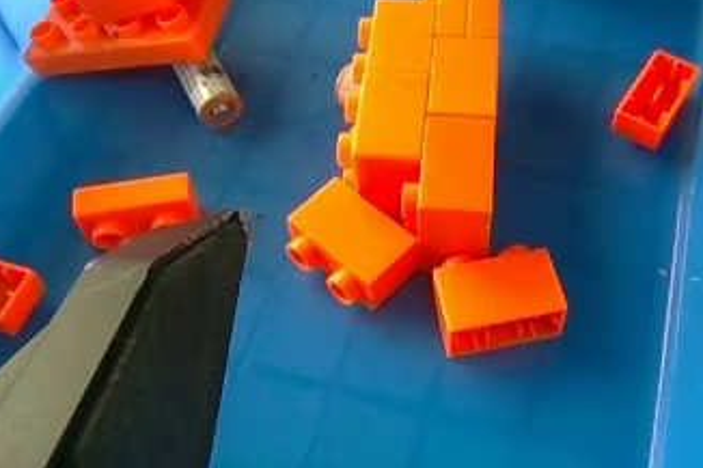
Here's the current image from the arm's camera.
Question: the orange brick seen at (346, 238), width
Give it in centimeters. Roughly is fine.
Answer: 2 centimeters.

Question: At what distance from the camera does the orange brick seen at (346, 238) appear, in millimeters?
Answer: 214 millimeters.

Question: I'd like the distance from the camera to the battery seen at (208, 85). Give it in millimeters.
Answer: 246 millimeters.

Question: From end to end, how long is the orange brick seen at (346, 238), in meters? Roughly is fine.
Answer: 0.03 meters.

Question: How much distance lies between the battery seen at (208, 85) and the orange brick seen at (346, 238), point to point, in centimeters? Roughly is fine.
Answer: 7 centimeters.

